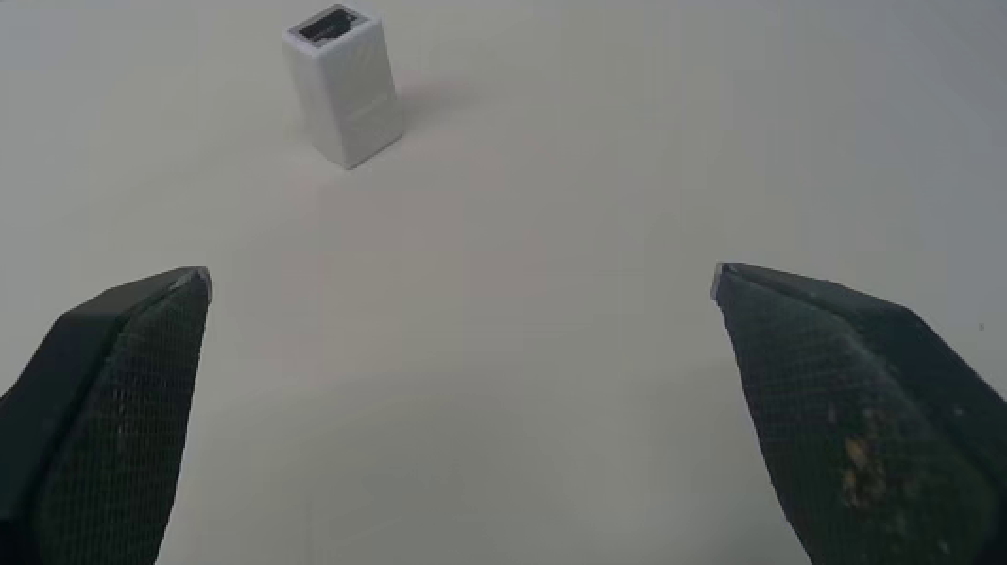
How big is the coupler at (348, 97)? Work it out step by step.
Physical span ≈ 4.0 cm
Endpoints: (325, 10), (366, 162)
Span in the image = √((366 - 325)² + (162 - 10)²) = 157 px
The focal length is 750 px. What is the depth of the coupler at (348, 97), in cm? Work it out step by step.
Distance = focal length · physical span / span in the image = 750 · 4.0 / 157 = 19.1 cm
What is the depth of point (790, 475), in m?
0.082
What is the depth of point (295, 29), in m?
0.182
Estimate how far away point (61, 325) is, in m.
0.075
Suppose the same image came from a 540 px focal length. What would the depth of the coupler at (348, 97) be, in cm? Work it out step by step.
Distance = focal length · physical span / span in the image = 540 · 4.0 / 157 = 13.8 cm
